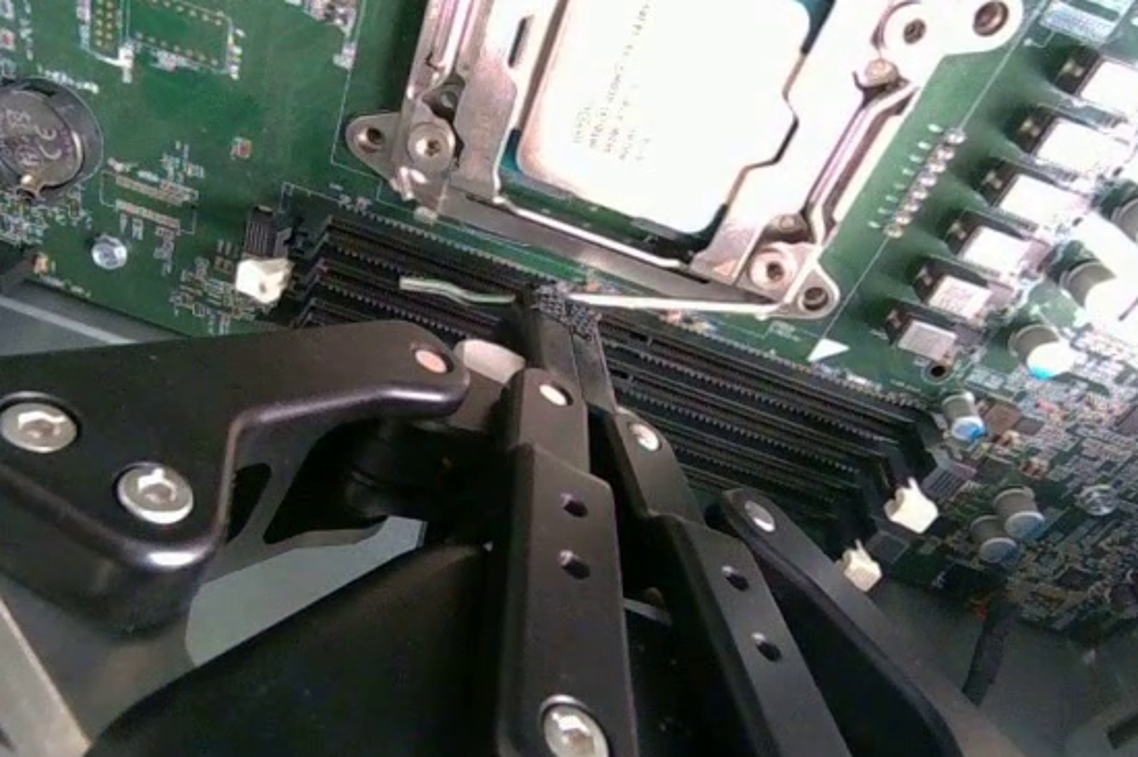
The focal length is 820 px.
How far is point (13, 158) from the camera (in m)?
0.169
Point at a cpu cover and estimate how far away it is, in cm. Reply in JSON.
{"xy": [450, 89], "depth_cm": 14.8}
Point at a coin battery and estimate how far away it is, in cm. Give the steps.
Location: (34, 131)
Edges: (38, 80), (49, 196)
Size in pixels = √((49 - 38)² + (196 - 80)²) = 117 px
True size ≈ 2.3 cm
Distance from the camera = focal length · true size / size in pixels = 820 · 2.3 / 117 = 16.1 cm
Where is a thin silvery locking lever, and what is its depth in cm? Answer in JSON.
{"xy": [696, 305], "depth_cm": 16.7}
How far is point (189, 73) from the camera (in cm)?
15.9
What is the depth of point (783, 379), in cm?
17.4
